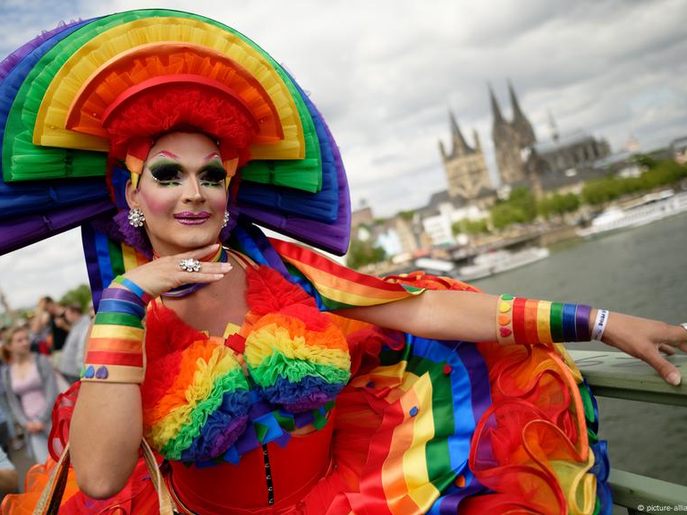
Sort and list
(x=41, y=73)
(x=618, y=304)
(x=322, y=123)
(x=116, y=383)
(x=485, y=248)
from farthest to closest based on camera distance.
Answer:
1. (x=485, y=248)
2. (x=618, y=304)
3. (x=322, y=123)
4. (x=41, y=73)
5. (x=116, y=383)

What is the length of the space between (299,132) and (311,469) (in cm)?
109

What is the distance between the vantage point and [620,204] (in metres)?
74.7

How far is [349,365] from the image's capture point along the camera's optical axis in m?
1.60

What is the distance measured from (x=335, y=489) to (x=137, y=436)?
2.19 feet

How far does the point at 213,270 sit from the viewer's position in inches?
57.1

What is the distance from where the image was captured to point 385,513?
1466 mm

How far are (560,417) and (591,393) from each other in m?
0.18

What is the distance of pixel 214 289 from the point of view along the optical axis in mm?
1739

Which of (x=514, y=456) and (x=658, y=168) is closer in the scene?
(x=514, y=456)

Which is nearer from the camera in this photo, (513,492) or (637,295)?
(513,492)

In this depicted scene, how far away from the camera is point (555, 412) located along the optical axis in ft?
4.74

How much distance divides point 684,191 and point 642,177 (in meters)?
10.4

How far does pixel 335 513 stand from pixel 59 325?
627 cm

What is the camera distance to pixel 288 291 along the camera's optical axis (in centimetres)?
179

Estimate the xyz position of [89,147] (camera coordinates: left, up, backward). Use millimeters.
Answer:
(789, 341, -1635)

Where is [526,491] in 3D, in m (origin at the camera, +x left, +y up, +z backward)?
(-0.44, -0.57, -1.36)

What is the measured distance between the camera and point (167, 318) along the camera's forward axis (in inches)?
63.0

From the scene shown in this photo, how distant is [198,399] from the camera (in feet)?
4.66

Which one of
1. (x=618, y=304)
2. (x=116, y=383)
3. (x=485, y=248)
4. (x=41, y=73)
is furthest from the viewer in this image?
(x=485, y=248)

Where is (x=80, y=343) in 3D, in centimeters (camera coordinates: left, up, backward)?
(245, -81, -490)

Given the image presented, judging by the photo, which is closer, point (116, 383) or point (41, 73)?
point (116, 383)

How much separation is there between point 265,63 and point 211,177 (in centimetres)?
43
